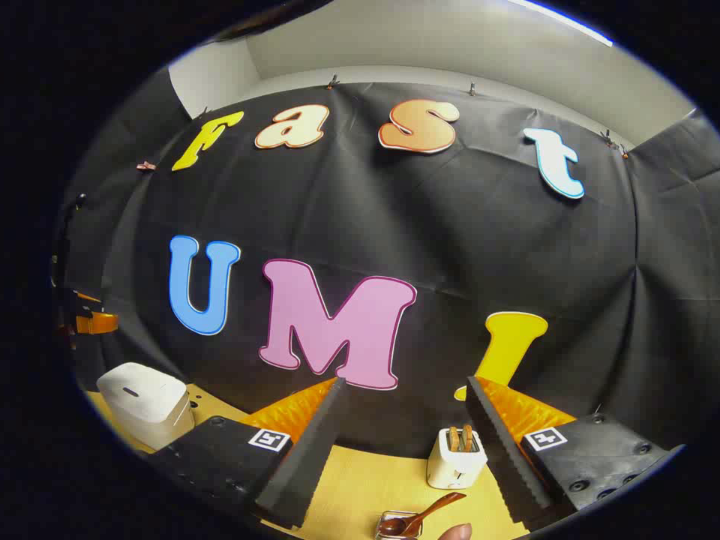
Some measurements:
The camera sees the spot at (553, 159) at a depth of 18 inches.
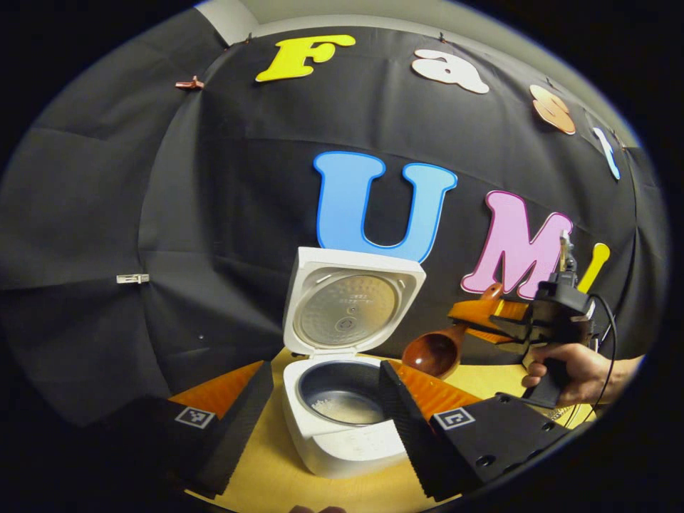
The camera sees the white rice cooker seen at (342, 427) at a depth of 10 inches.
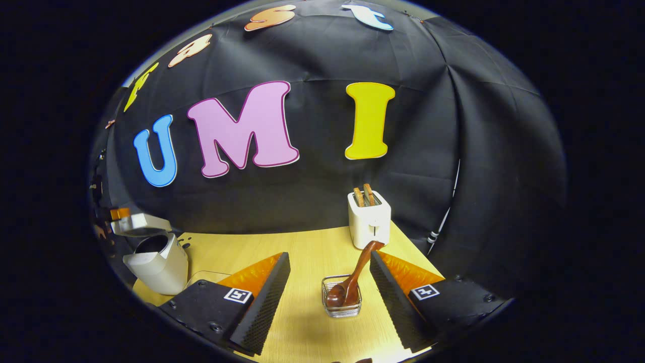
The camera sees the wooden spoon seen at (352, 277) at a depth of 11 inches.
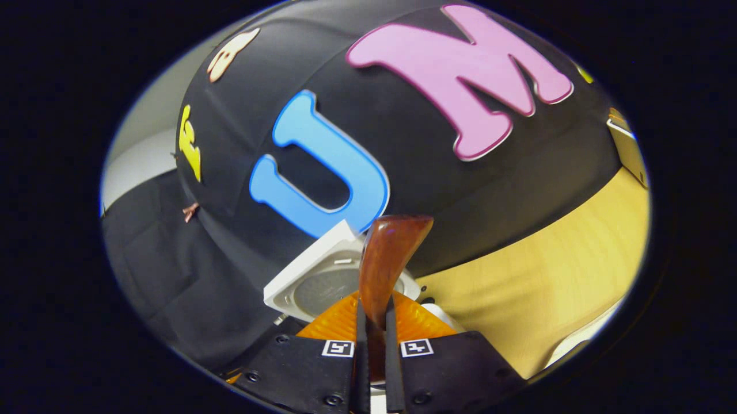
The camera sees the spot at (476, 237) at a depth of 13 inches.
